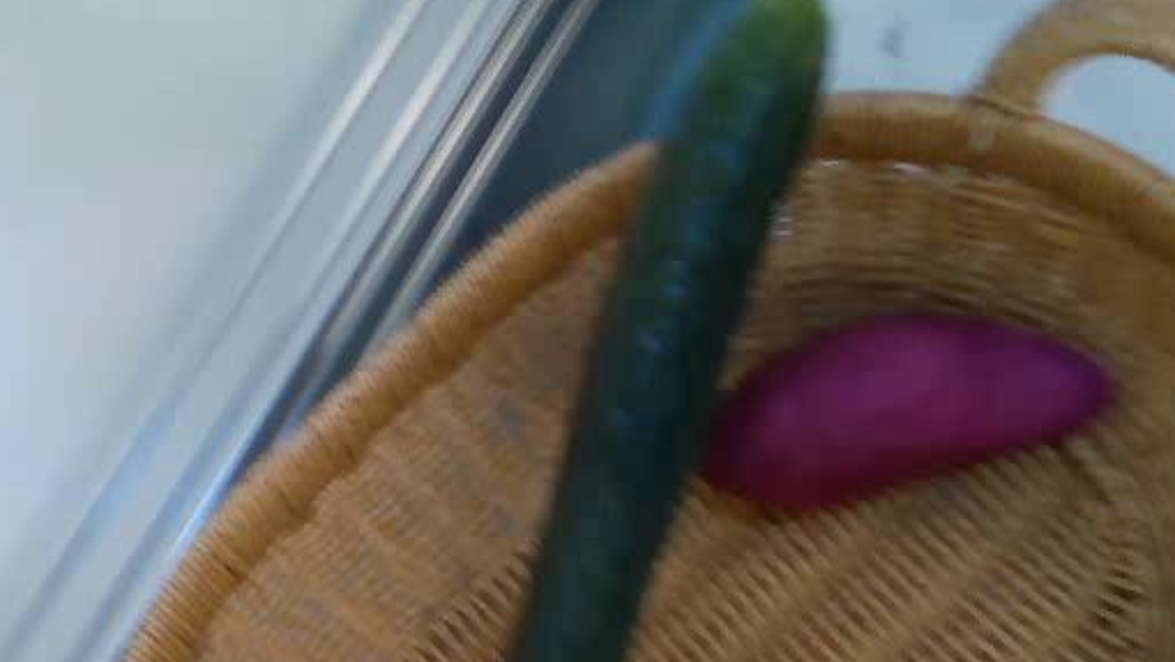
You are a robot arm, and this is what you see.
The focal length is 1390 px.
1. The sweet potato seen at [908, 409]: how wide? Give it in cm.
Looks like 4.9 cm.
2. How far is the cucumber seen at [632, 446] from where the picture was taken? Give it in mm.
The camera is 385 mm from the cucumber seen at [632, 446].
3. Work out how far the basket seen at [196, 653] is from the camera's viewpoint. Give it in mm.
Maybe 433 mm.
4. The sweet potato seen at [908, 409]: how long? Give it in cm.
Around 10.5 cm, longest side.
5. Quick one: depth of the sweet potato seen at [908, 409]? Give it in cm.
Depth: 38.9 cm.
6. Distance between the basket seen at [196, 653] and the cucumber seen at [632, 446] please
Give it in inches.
That's roughly 6.0 in.
